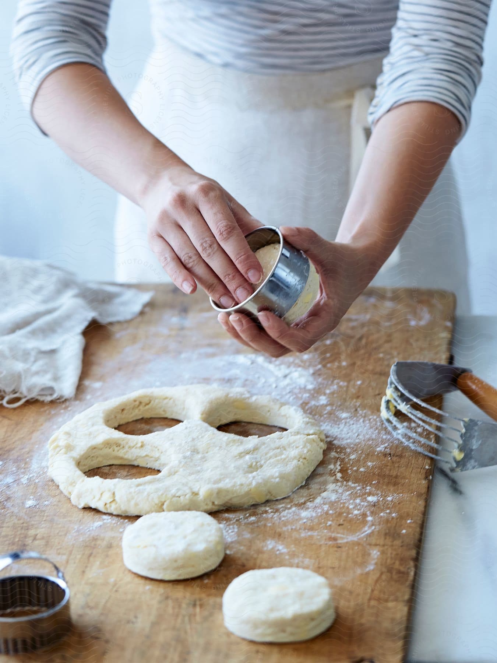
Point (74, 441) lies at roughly 774 millimeters from the camera.
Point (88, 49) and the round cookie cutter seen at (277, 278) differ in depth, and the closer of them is the round cookie cutter seen at (277, 278).
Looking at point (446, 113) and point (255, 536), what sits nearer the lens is point (255, 536).
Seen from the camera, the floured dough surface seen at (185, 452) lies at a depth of 757 millimeters.
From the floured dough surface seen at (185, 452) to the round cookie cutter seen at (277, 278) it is 149 millimeters.
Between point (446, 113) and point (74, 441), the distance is 405 millimeters.
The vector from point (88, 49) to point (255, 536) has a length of 454 millimeters.
